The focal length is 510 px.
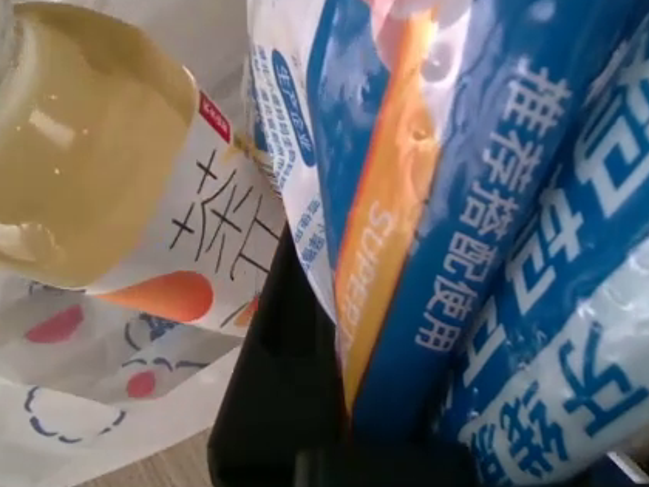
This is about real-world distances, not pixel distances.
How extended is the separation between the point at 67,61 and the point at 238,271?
0.064 meters

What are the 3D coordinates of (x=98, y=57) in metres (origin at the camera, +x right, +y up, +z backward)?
(-0.041, 0.034, -0.089)

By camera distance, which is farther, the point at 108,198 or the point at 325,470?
the point at 108,198

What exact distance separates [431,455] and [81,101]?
0.257 ft

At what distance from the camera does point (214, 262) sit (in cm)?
12.2

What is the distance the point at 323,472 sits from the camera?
0.062 m

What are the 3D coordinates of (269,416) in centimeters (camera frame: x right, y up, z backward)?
(-0.8, -2.5, -7.3)

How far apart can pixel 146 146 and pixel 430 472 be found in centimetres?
7.4

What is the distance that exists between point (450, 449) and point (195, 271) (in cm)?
7.5

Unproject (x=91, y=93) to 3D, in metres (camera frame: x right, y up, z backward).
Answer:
(-0.041, 0.026, -0.087)

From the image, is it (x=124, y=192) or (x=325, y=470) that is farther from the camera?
(x=124, y=192)

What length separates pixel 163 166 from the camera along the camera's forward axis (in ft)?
0.324

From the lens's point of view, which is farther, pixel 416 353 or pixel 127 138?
pixel 127 138

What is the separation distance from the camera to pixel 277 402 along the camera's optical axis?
75mm

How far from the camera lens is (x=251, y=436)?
0.071 m

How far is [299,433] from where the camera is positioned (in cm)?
7.2

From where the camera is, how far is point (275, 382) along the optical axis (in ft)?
0.251

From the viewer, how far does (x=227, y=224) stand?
12.0 cm

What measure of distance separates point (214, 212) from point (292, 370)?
50 mm

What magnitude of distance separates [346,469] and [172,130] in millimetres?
71

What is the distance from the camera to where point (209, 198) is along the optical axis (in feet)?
0.367
